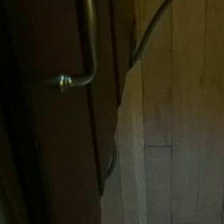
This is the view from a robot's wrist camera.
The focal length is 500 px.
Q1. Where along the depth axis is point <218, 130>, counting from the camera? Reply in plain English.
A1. Seen from the camera, point <218, 130> lies at a depth of 1.20 meters.

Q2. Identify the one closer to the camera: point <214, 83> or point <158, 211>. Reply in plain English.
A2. Comparing point <214, 83> with point <158, 211>, the nearer to the camera is point <214, 83>.

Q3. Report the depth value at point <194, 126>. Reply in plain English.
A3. The photo places point <194, 126> at a depth of 1.21 meters.

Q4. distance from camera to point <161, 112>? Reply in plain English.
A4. Point <161, 112> sits 1.19 meters from the camera.

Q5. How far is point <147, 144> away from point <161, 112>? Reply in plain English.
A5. The distance of point <147, 144> from point <161, 112> is about 0.10 meters.

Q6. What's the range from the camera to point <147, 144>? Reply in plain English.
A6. Point <147, 144> has a depth from the camera of 1.25 meters.

